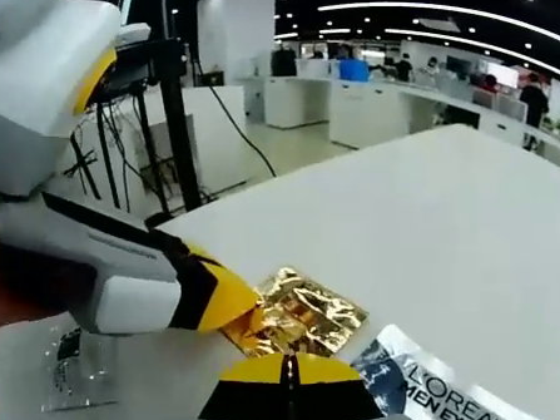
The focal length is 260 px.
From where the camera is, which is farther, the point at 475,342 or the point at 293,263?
the point at 293,263

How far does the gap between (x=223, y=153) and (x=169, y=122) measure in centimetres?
150.6

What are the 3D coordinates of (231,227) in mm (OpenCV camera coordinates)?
(-41, 14, 221)

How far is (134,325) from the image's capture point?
6.9 cm

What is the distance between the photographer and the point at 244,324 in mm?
134

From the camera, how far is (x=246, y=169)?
6.775 feet

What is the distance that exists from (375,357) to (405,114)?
2.65 m

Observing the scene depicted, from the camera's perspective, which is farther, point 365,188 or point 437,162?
point 437,162

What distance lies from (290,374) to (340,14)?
6427mm

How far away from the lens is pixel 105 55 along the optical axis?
0.209 ft

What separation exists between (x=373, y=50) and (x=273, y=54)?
8.692 feet

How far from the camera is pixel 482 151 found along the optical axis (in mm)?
458

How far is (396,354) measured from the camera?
11.1 cm

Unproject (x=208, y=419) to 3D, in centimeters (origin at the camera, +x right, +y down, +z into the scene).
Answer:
(-2.1, 5.7, 5.4)

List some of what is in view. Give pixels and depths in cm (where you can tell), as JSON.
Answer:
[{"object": "gold sachet", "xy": [300, 312], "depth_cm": 14.1}, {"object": "small clear packet", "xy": [77, 369]}]

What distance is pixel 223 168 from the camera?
1.93m

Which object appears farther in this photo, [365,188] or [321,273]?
[365,188]

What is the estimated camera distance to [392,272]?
0.542 ft
